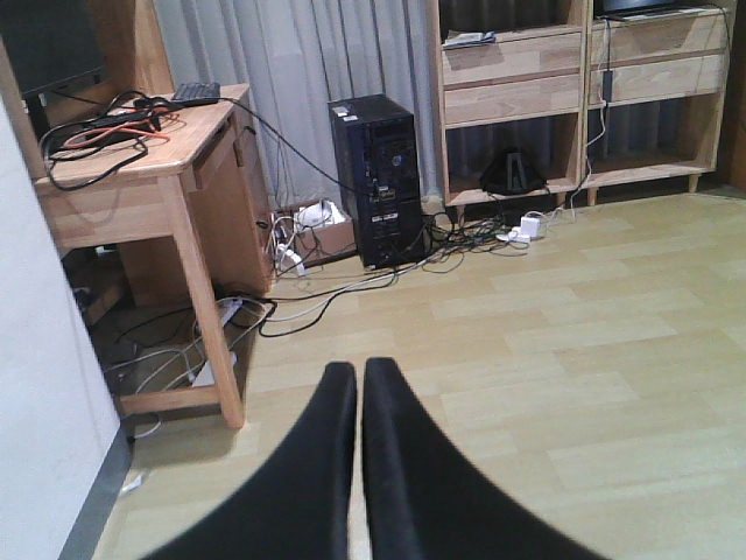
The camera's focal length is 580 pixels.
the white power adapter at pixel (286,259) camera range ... 2371 millimeters
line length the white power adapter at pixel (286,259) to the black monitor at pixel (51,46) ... 1164 millimeters
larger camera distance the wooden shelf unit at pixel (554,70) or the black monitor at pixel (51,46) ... The wooden shelf unit
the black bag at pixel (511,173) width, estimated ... 209 millimeters
